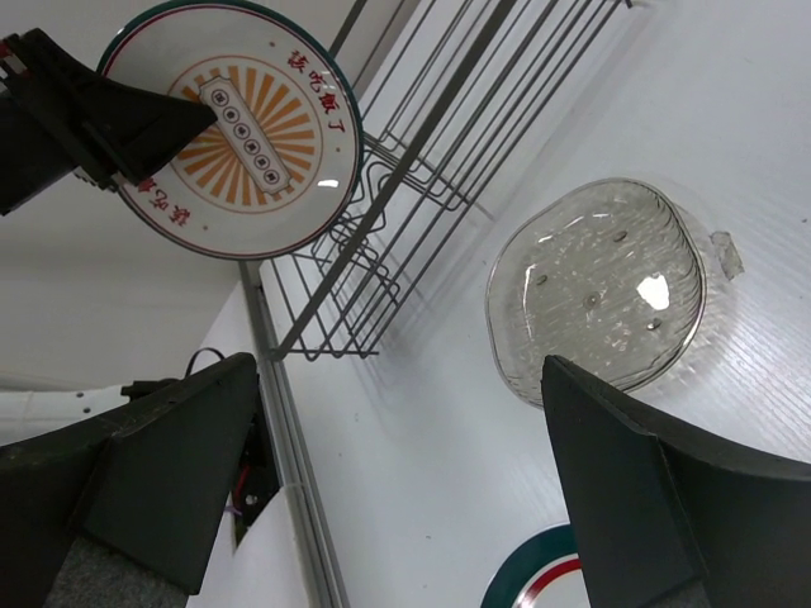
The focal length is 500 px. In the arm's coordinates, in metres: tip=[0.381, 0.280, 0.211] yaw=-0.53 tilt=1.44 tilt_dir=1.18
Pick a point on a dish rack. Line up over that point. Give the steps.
Dish rack: at (483, 91)
Spot straight below the gripper: (665, 456)
Gap right in the image ≈ -0.086 m
Gap up in the image ≈ 0.354 m
Image right, in the arm's axes = (cos(yaw), sin(yaw)) = (cos(-0.53), sin(-0.53)) = (0.863, -0.506)
Image up, in the arm's axes = (-sin(yaw), cos(yaw)) = (0.506, 0.863)
Move = gap right × image right + gap up × image up = -0.086 × (0.863, -0.506) + 0.354 × (0.506, 0.863) = (0.105, 0.349) m
Goal = tip + move = (0.381, 0.280) + (0.105, 0.349) = (0.486, 0.629) m
Distance to move = √(0.105² + 0.349²) = 0.364 m
Lined up before moving (within 0.02 m)? 0.364 ≥ 0.02, so no
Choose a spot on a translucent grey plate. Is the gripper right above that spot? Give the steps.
Translucent grey plate: at (598, 284)
Spot straight below the gripper: (665, 456)
Gap right in the image ≈ -0.015 m
Gap up in the image ≈ 0.111 m
Image right, in the arm's axes = (cos(yaw), sin(yaw)) = (cos(-0.53), sin(-0.53)) = (0.863, -0.506)
Image up, in the arm's axes = (-sin(yaw), cos(yaw)) = (0.506, 0.863)
Move = gap right × image right + gap up × image up = -0.015 × (0.863, -0.506) + 0.111 × (0.506, 0.863) = (0.043, 0.103) m
Goal = tip + move = (0.381, 0.280) + (0.043, 0.103) = (0.424, 0.383) m
Distance to move = √(0.043² + 0.103²) = 0.112 m
Lined up (within 0.02 m)? 0.112 ≥ 0.02, so no
